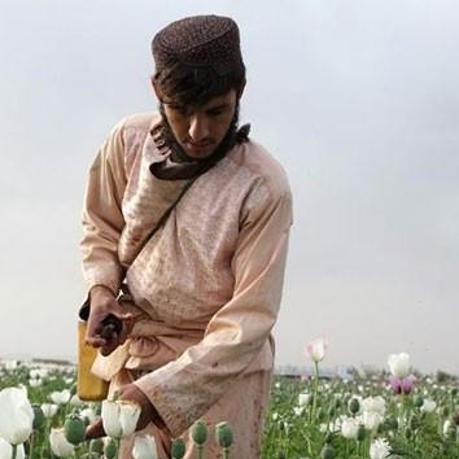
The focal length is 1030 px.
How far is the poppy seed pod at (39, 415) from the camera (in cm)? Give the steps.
Opposite edges: (38, 404), (38, 429)
Actual size ≈ 5.4 cm
Apparent size = 429 − 404 = 25 px
Distance = focal length × actual size ÷ apparent size = 1030 × 5.4 ÷ 25 = 222.5 cm
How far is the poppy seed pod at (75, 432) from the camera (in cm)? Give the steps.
Opposite edges: (75, 415), (75, 445)
Actual size ≈ 6.6 cm
Apparent size = 445 − 415 = 30 px
Distance = focal length × actual size ÷ apparent size = 1030 × 6.6 ÷ 30 = 226.6 cm
